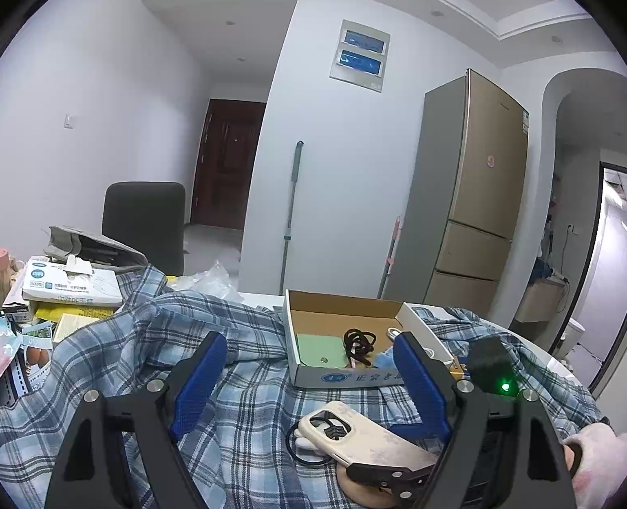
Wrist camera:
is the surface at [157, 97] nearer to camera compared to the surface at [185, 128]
yes

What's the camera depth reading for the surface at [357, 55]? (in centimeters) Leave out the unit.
117.3

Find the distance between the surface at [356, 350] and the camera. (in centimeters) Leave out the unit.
35.2

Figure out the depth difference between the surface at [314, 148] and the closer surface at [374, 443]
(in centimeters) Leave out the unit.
115.1

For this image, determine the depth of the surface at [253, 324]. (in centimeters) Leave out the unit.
32.9

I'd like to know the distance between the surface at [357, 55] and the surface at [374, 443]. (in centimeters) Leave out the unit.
174.0

